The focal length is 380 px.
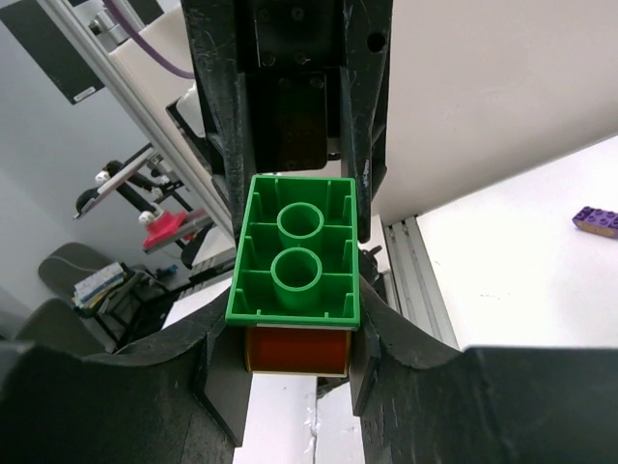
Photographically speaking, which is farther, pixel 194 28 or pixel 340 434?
pixel 340 434

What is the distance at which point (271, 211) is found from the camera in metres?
0.124

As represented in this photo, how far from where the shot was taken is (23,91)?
2198 millimetres

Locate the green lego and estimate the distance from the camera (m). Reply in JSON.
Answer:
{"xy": [294, 249], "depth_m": 0.103}

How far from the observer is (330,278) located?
0.338 ft

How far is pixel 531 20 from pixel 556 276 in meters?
0.438

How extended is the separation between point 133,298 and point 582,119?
311.9 centimetres

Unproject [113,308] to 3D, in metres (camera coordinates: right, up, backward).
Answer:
(-1.405, -0.547, -2.589)

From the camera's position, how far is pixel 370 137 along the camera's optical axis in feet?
0.475

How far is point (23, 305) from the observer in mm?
2367

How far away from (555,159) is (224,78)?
2.455 feet

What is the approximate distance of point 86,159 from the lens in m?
2.413

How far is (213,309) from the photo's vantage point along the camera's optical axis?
107 mm

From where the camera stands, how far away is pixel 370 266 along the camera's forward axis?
54.3 cm

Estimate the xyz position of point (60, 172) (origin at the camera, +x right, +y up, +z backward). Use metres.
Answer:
(-1.692, 0.374, -2.467)

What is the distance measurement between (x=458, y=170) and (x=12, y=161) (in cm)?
282.6

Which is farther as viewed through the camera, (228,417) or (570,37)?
(570,37)

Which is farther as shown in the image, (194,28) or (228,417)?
(194,28)
